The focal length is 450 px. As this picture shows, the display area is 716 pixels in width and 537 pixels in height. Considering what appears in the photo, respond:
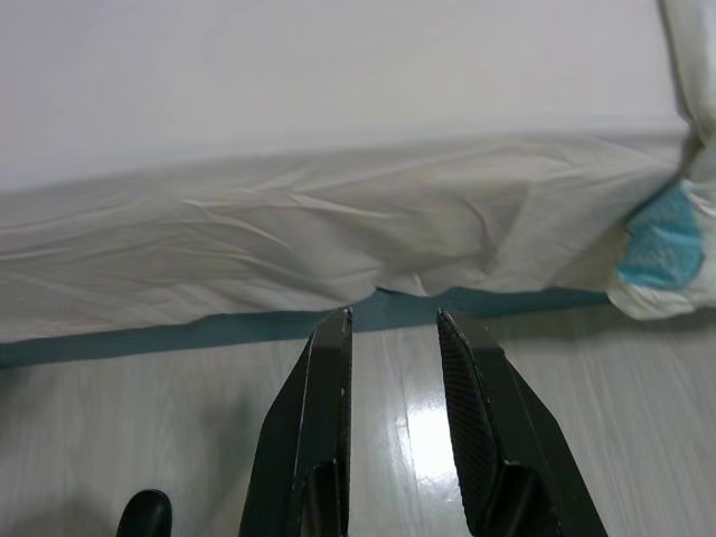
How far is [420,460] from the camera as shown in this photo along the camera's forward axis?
2.202 feet

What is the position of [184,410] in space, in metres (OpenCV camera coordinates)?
(-0.278, 0.236, 0.708)

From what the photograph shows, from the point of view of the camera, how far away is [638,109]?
1.077 feet

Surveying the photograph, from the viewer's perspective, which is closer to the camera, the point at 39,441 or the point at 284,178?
the point at 284,178

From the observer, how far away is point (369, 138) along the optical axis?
350 mm

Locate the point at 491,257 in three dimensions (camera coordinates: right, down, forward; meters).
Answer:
(0.138, -0.004, 0.467)

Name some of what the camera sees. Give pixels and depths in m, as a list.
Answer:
- floor (168, 425): 0.700 m

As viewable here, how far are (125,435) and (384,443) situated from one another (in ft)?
1.324

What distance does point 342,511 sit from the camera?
7.3 cm

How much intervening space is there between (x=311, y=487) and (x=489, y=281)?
1.529ft

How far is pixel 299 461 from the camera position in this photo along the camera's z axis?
0.067 m

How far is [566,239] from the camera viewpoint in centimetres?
44.3

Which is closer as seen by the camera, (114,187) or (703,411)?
(114,187)

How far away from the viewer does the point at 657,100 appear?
32.7 centimetres

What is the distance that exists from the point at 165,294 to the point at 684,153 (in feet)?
1.528

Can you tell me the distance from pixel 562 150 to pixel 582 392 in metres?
0.506

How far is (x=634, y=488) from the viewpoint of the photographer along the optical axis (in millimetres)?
658

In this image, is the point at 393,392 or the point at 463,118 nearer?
the point at 463,118
